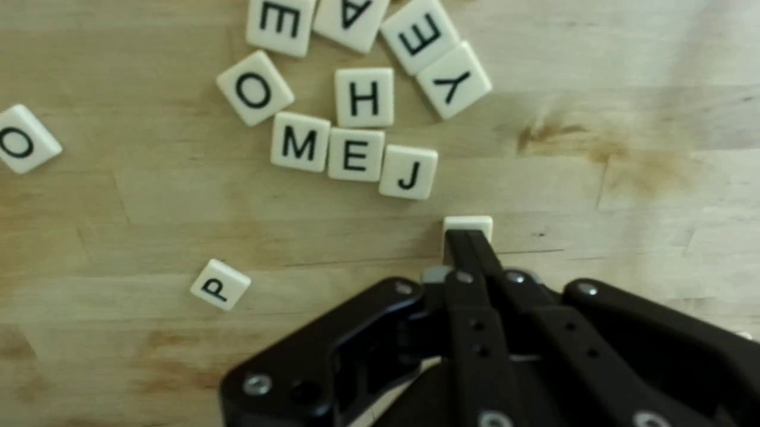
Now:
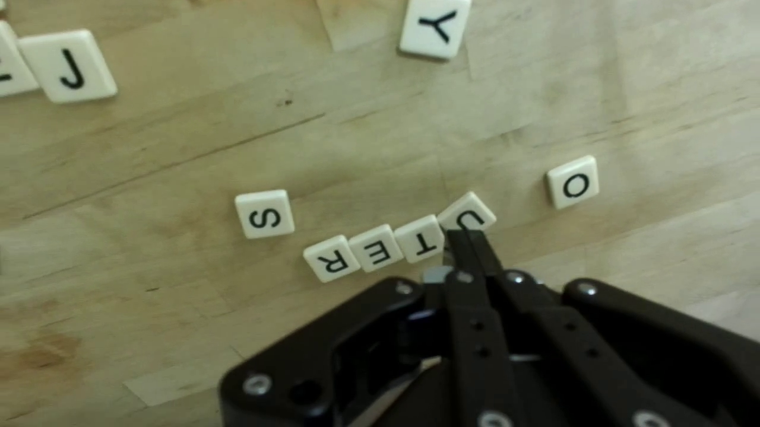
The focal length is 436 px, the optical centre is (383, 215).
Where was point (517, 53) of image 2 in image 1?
[728, 244]
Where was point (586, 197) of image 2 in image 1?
hidden
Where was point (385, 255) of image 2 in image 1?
hidden
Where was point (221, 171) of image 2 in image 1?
hidden
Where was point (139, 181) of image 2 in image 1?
[393, 261]
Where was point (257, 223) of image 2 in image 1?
hidden
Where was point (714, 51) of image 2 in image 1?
out of view
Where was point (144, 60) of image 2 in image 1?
[457, 180]
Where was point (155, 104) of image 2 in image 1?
[444, 210]
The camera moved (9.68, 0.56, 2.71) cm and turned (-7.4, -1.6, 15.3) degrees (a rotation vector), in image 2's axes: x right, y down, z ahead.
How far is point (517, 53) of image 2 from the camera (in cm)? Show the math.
Match in image 1: (728, 244)
Lens distortion: small
With the camera's turn undone = (728, 244) rotated by (7.4, 1.6, -15.3) degrees = (741, 91)
Shift in x = 741 - 517 = 224 px
Pixels from centre = 741 - 383 = 358 px
Depth = (focal length * move right - pixels from centre * move ahead) / shift = (436 * 9.68 - 358 * 2.71) / 224 = (4220.48 - 970.18) / 224 = 3250.3 / 224 = 14.5 cm
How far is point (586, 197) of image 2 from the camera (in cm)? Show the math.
Match in image 1: hidden, so can't triangulate
Depth by eye ~ 18.5 cm
